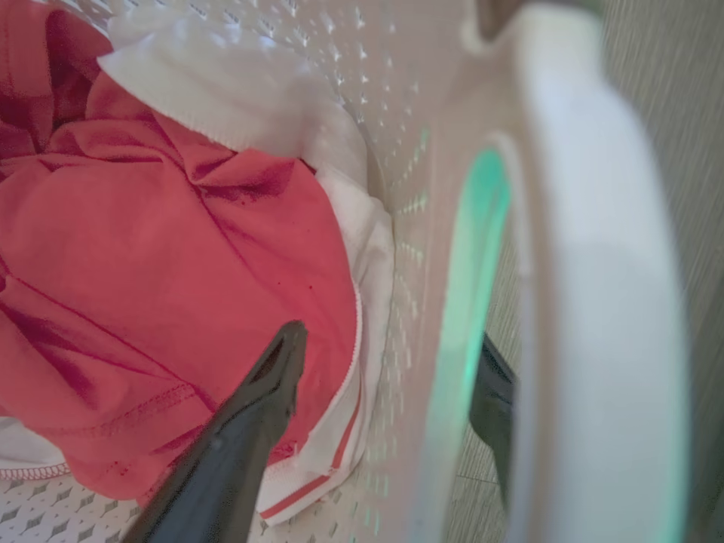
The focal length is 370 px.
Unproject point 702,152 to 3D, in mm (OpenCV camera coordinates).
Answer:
(177, -62, 182)

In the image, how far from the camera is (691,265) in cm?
19.1

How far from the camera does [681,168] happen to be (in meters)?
0.184

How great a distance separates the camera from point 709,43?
17.4 centimetres

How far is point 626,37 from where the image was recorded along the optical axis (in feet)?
0.590

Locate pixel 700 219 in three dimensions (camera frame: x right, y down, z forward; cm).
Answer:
(18.0, -2.8, 18.7)

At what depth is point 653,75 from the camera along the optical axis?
0.591ft

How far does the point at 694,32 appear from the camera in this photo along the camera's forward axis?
17.5 centimetres

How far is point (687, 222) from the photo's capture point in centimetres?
18.8

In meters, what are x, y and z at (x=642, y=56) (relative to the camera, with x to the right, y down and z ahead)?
(0.144, -0.110, 0.180)

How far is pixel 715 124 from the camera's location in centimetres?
17.9

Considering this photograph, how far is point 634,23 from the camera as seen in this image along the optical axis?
7.02 inches
